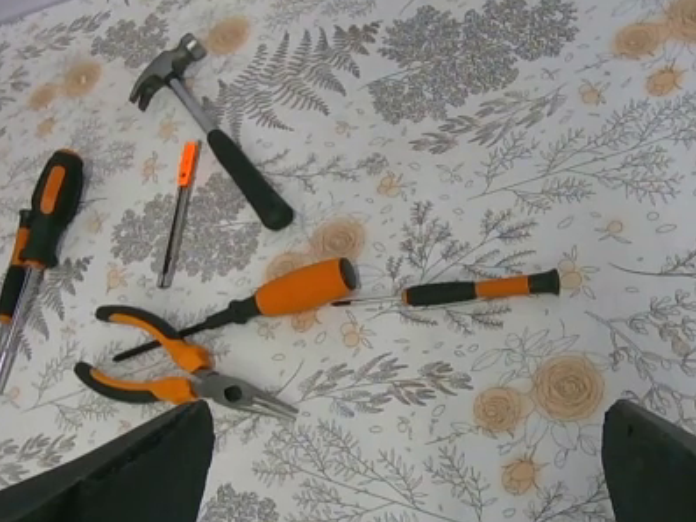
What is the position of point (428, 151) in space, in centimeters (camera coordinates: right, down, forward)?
(5.5, -7.4, 47.3)

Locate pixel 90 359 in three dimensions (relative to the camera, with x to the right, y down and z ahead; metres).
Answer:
(-0.183, 0.072, 0.502)

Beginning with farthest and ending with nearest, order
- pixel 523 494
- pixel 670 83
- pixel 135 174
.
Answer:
pixel 135 174 → pixel 670 83 → pixel 523 494

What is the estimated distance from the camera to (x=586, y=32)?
0.469m

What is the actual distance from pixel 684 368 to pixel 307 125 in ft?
1.029

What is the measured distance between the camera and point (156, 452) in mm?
117

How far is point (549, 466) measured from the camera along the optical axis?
0.354 meters

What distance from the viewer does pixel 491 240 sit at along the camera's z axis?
426 mm

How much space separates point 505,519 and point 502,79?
0.958ft

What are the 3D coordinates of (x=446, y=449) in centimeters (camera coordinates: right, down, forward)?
(5.6, 10.7, 37.9)

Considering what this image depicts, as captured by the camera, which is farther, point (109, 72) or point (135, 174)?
point (109, 72)

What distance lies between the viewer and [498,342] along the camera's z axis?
1.297ft

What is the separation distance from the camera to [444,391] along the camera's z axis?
39.4cm

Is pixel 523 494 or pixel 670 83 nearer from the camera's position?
pixel 523 494

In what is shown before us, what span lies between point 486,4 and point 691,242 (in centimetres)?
24.0

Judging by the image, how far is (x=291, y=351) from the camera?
444mm

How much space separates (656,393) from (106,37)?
0.561 metres

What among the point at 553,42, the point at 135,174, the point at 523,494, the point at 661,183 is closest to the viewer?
the point at 523,494

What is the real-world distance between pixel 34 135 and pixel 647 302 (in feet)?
1.742

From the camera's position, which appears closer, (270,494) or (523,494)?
(523,494)

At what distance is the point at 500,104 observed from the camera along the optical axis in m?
0.469

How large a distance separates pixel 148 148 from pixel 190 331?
0.180 meters

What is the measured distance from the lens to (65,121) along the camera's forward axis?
0.628 m
